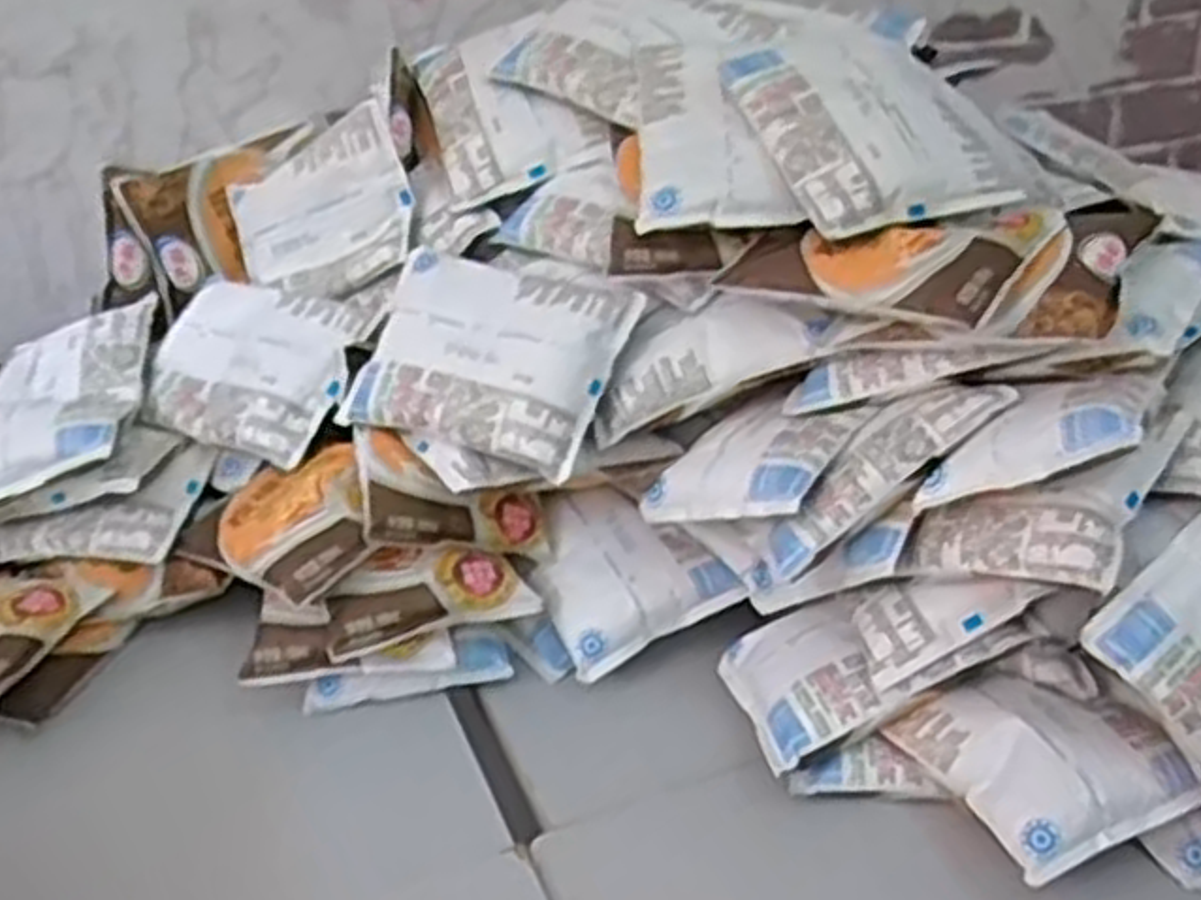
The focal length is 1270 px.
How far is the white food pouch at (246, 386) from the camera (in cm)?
66.4
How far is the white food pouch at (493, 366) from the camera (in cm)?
59.8
